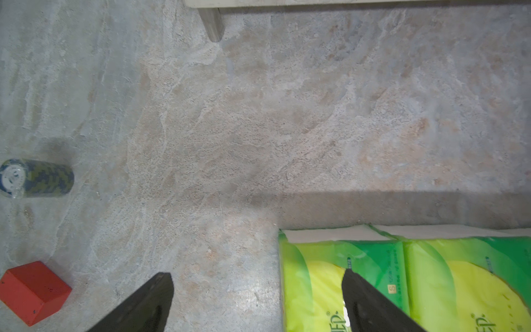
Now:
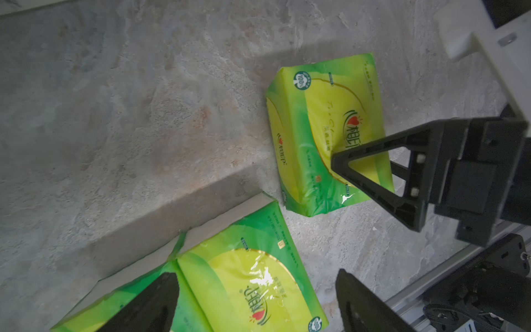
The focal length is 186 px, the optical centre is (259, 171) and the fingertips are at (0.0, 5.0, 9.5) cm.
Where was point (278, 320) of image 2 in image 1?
out of view
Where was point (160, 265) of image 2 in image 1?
[388, 240]
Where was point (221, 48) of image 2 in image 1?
[461, 72]
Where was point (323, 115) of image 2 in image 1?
out of view
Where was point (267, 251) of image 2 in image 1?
[516, 288]
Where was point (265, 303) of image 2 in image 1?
out of view
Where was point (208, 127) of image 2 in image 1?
[422, 138]
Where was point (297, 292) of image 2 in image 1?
out of view
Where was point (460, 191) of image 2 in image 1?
out of view
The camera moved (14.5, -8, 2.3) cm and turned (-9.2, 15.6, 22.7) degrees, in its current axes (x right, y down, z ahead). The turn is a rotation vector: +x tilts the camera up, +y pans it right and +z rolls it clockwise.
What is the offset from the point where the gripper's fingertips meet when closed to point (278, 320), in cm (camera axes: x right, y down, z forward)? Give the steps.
In image 1: out of view, so can't triangulate
Depth ≈ 16.3 cm
Right of the camera ≈ 1.7 cm
Down from the camera ≈ 12.2 cm
From the fingertips = (right, down, depth) − fingertips = (1.7, 12.2, 16.3) − (0.0, 5.0, 9.5) = (1.7, 7.2, 6.8) cm
Is that point where the fingertips would close? no
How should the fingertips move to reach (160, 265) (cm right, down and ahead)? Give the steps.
In image 1: (388, 240)
Lens distortion: small
Corrected for the turn = (388, 240) rotated by (9.2, -15.6, -22.7) degrees = (330, 165)
Shift in x = 330 − 160 = 170 px
Pixels from centre = 330 − 259 = 71 px
Depth = (focal length × move right − pixels from centre × move ahead) / shift = (186 × 14.5 − 71 × 2.3) / 170 = (2697 − 163.3) / 170 = 2533.7 / 170 = 14.9 cm
Right of the camera ≈ -7.9 cm
Down from the camera ≈ 7.0 cm
From the fingertips = (right, down, depth) − fingertips = (-7.9, 7.0, 14.9) − (0.0, 5.0, 9.5) = (-7.9, 2.0, 5.4) cm
Is that point where the fingertips would close? no
